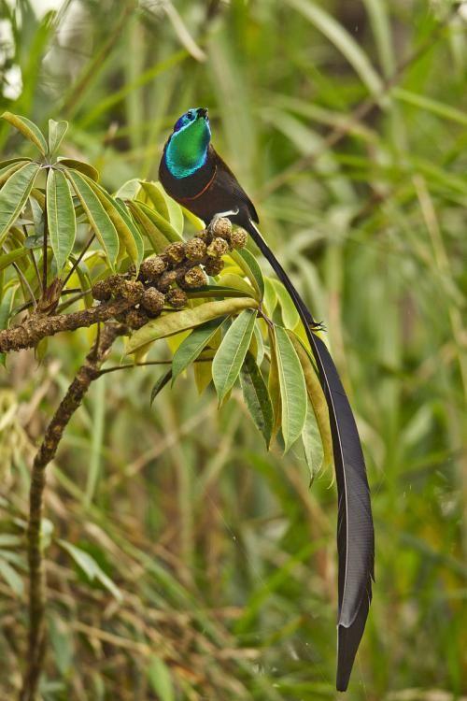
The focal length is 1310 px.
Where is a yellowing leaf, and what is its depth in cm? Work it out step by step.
Pixel: (316, 400)
Opposite edges: (293, 334), (332, 462)
Size in pixels = sqrt((332 - 293)^2 + (462 - 334)^2) = 134 px
Physical size: about 16.8 cm
Distance from the camera = focal length * physical size / size in pixels = 1310 * 16.8 / 134 = 164.2 cm
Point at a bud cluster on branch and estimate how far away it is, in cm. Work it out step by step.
Pixel: (170, 274)
Opposite edges: (103, 302), (245, 231)
Size in pixels = sqrt((245 - 103)^2 + (302 - 231)^2) = 159 px
Physical size: about 19.1 cm
Distance from the camera = focal length * physical size / size in pixels = 1310 * 19.1 / 159 = 157.4 cm
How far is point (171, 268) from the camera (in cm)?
159.8
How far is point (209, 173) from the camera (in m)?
1.688
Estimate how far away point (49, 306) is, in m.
1.651
